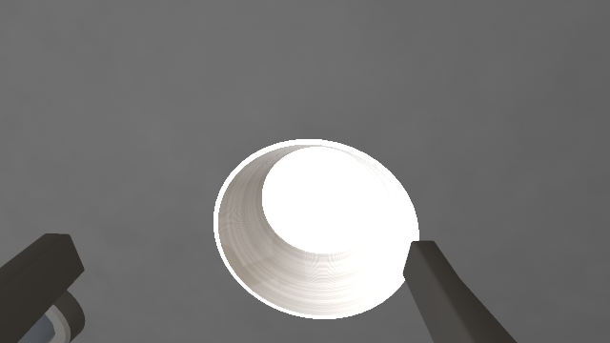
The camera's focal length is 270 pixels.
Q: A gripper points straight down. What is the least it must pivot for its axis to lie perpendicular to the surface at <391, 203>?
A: Approx. 75 deg.
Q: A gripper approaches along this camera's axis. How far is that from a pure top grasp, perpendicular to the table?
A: Approx. 21 deg.
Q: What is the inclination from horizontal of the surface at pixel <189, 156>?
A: Approx. 0 deg.
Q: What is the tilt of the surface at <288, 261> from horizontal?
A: Approx. 74 deg.
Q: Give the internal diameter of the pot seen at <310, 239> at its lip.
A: Approx. 119 millimetres.
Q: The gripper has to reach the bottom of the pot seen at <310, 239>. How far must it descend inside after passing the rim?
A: Approx. 50 millimetres.
